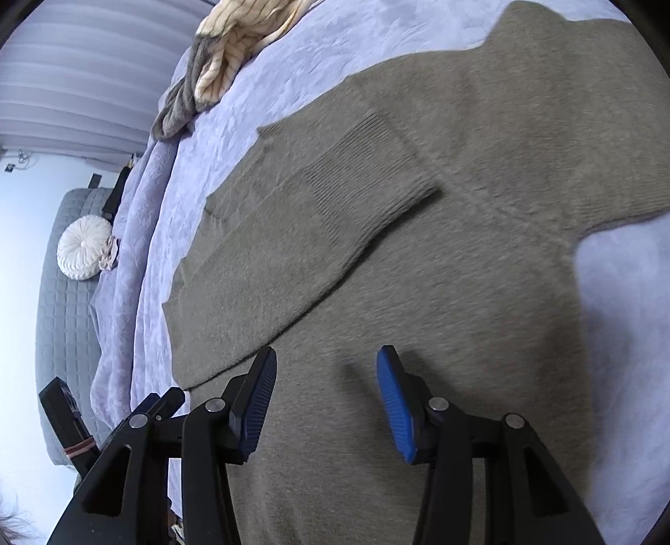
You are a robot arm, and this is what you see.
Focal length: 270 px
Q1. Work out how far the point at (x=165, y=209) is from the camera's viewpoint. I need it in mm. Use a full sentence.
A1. The point at (x=165, y=209) is at a depth of 476mm.

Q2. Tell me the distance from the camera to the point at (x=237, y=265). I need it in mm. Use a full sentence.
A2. Measured from the camera, the point at (x=237, y=265) is 248mm away.

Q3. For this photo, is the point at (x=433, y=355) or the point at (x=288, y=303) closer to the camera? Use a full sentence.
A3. The point at (x=433, y=355) and the point at (x=288, y=303) differ in depth, and the closer of them is the point at (x=433, y=355).

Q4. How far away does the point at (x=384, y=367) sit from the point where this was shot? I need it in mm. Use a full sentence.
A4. In this image, the depth of the point at (x=384, y=367) is roughly 104mm.

